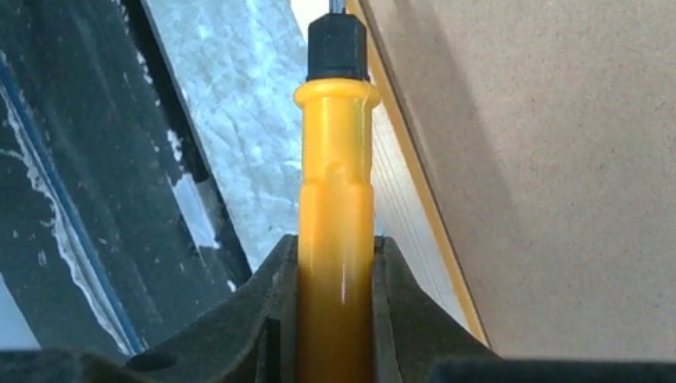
**From the camera, how far is the spot at pixel (54,213) (inches)? Format: JSON**
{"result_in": 9.6}

**Need depth of the spot at pixel (264,179) from the camera. Give it in inches. Format: JSON**
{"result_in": 8.2}

**Measure the straight-line distance from the spot at pixel (54,213) to the spot at pixel (264,179). Give it in inches. Format: JSON**
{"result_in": 3.7}

**Compute the depth of the spot at pixel (511,290) in camera coordinates. Give it in inches. Format: JSON**
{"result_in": 7.1}

